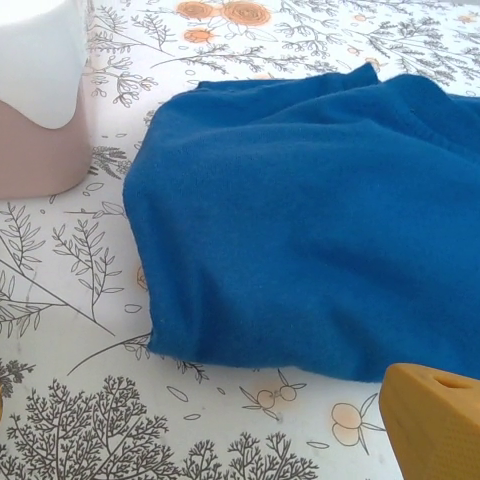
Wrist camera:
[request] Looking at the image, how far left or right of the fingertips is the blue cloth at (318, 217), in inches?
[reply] Around 1.7 inches to the right.
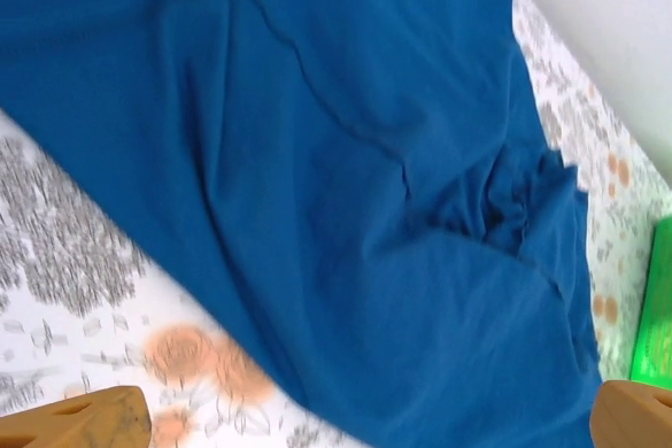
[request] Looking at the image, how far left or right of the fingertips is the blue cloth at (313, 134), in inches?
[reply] Around 1.4 inches to the left.
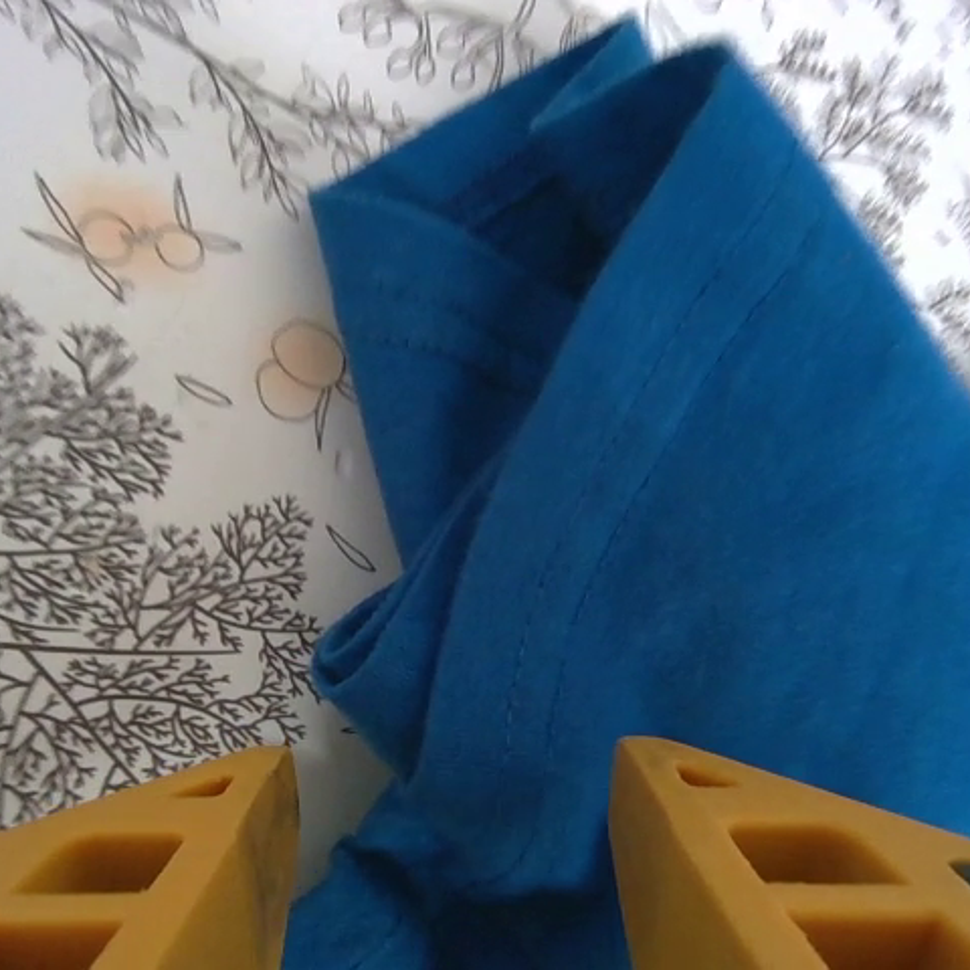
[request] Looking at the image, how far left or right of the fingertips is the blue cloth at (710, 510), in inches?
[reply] Around 1.2 inches to the right.
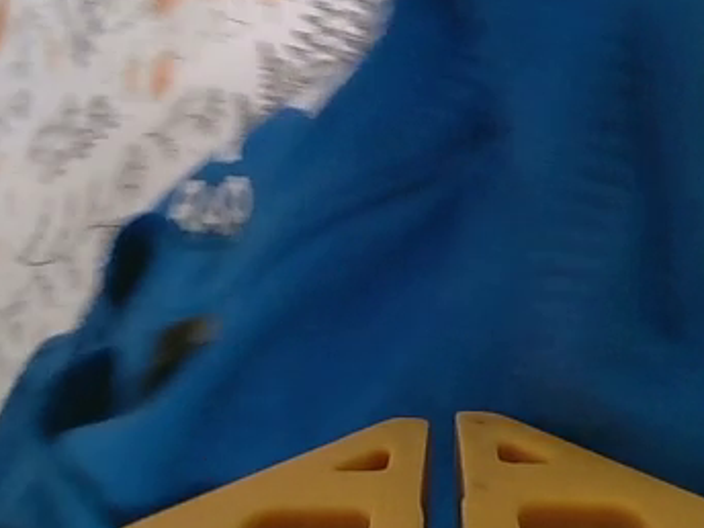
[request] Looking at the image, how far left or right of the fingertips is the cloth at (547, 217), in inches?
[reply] Around 0.4 inches to the right.
